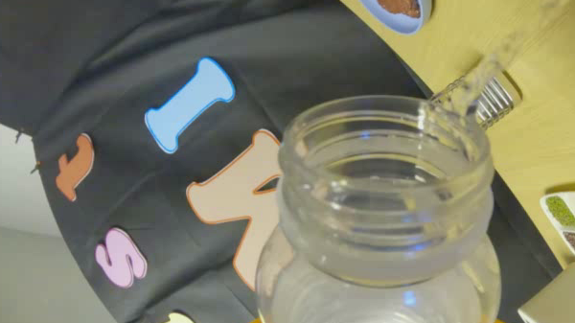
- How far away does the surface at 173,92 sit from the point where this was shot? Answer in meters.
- Approximately 0.85 m.
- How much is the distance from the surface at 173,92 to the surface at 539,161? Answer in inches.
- Looks like 35 in.
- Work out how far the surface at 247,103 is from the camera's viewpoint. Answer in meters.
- It's 0.77 m away.
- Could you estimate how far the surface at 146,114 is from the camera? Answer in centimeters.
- Roughly 88 cm from the viewpoint.
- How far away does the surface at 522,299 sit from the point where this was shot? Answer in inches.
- I'd estimate 21 in.
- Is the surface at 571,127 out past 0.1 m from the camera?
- Yes
